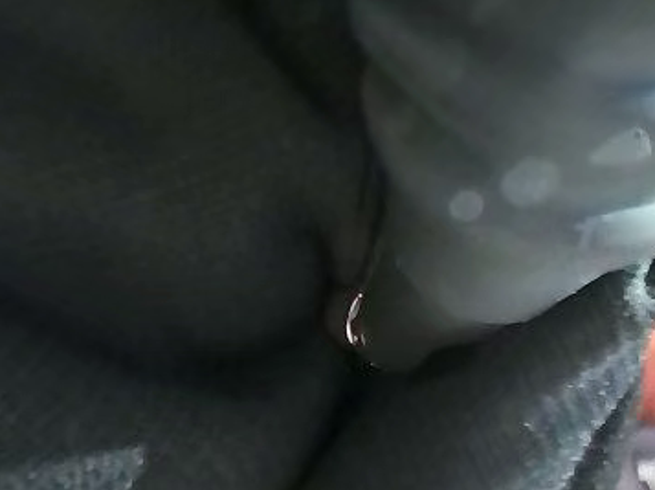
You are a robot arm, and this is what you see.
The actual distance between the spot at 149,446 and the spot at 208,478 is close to 0.008 m.
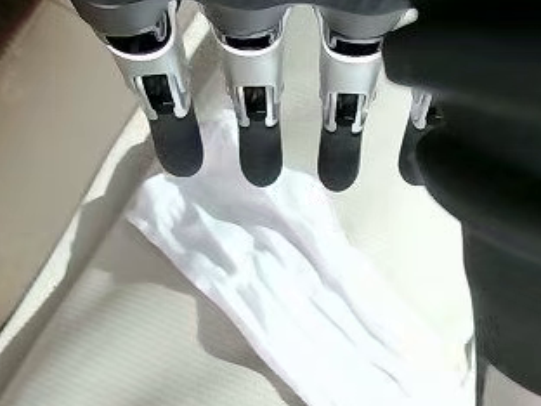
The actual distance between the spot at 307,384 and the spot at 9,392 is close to 0.186 m.
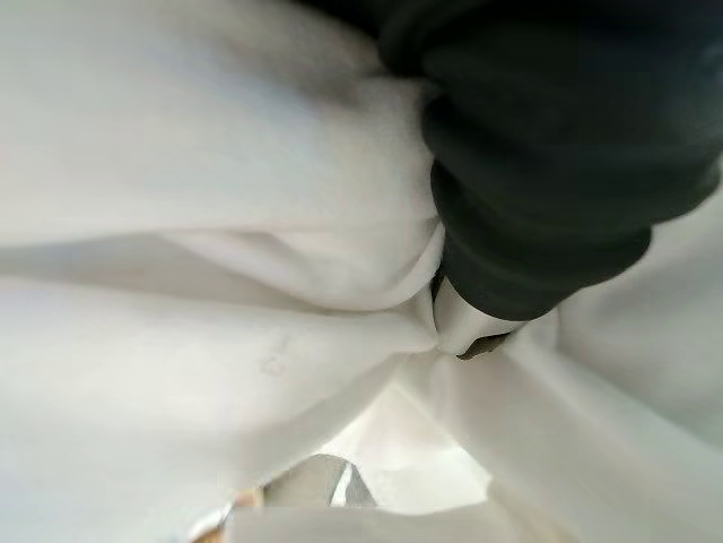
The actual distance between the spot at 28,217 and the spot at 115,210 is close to 0.014 m.
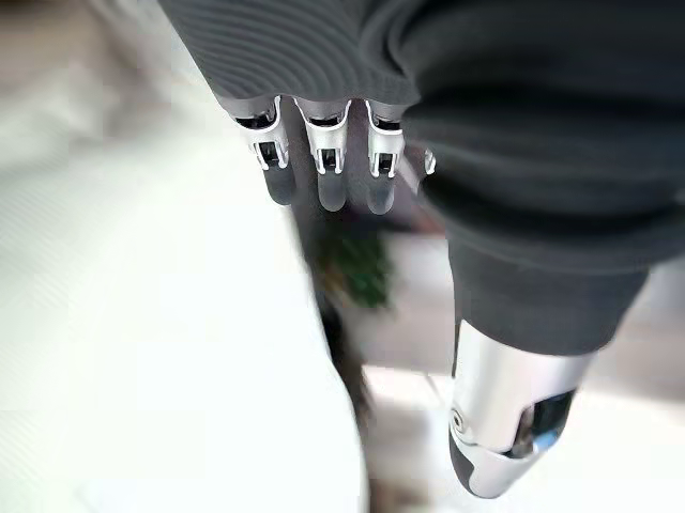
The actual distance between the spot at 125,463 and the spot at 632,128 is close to 0.429 m.
